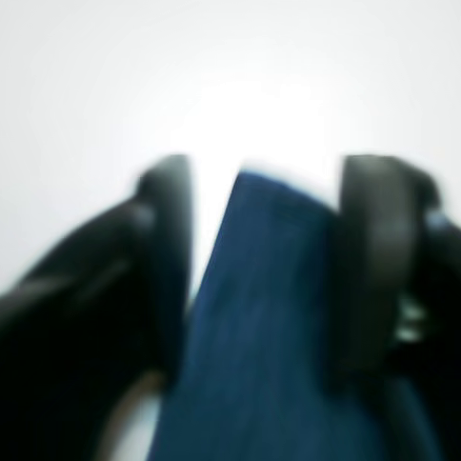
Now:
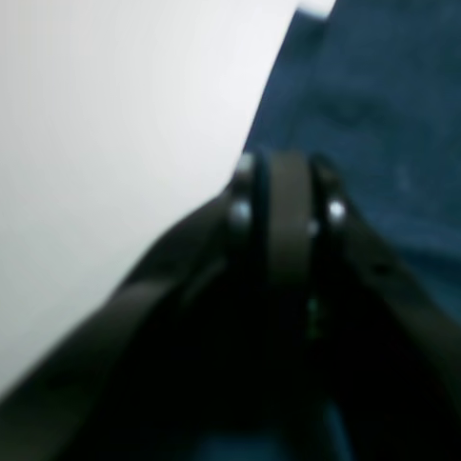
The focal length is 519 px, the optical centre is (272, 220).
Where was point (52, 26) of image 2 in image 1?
out of view
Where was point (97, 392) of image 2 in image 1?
on the gripper
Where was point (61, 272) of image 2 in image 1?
out of view
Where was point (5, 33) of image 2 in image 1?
out of view
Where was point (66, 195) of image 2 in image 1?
out of view
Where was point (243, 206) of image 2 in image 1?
on the gripper
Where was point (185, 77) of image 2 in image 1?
out of view
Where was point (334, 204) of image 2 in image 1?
on the gripper
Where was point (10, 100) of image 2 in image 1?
out of view
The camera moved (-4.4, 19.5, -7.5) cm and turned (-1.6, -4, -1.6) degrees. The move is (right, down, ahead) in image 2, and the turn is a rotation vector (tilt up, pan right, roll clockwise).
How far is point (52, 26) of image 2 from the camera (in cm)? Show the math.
Same point in image 1: out of view, so can't triangulate
Depth by eye: about 17.5 cm
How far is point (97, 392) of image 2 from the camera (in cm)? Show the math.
Same point in image 1: it moves with the camera, so can't triangulate
Depth by eye: about 6.0 cm
